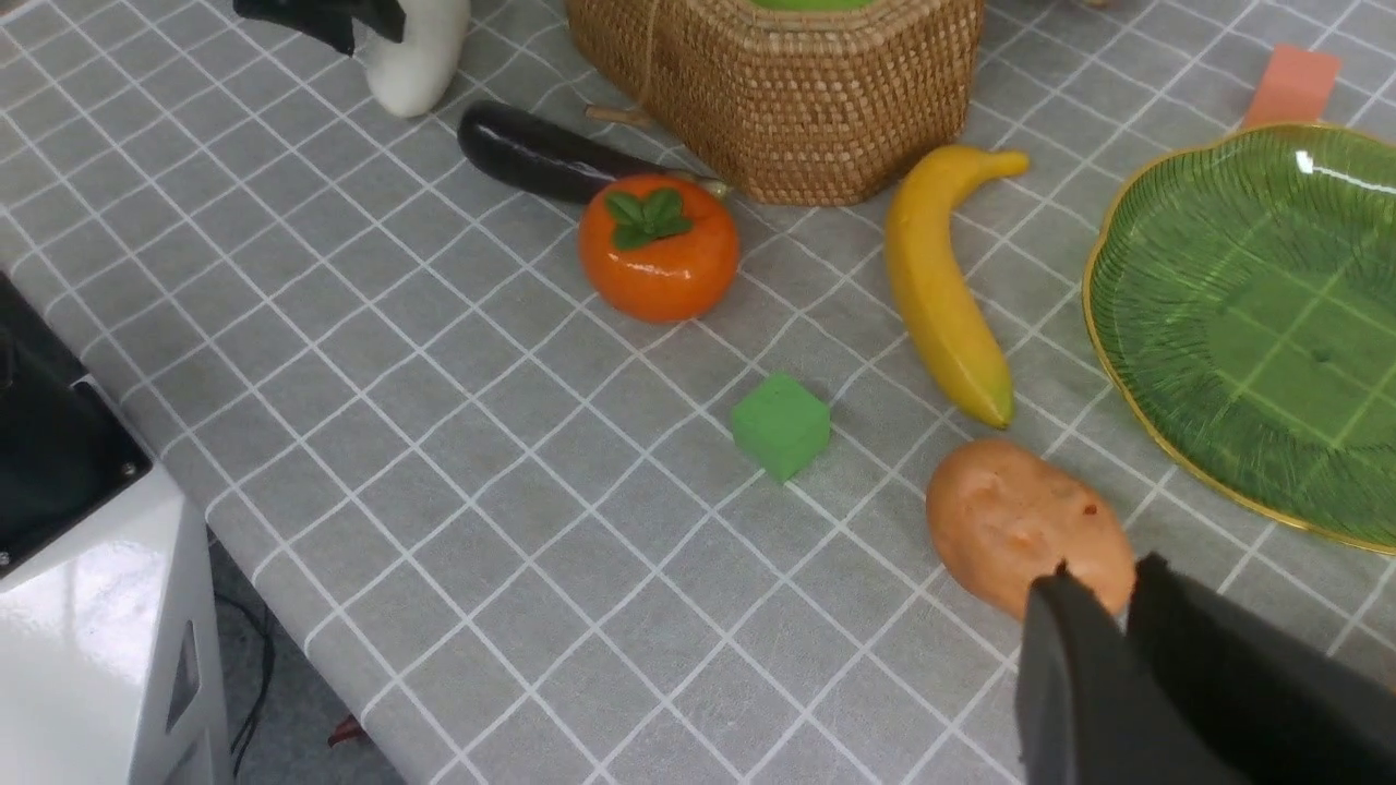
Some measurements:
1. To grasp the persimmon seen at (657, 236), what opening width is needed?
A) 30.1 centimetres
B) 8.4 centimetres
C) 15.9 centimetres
B
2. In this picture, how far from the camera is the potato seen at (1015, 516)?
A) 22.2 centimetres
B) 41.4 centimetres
B
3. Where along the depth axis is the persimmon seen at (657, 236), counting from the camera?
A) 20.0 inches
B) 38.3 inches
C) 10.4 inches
A
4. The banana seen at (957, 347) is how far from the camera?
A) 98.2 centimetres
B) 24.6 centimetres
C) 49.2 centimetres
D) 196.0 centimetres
C
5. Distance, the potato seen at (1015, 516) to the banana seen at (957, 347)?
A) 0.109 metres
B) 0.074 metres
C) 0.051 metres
A
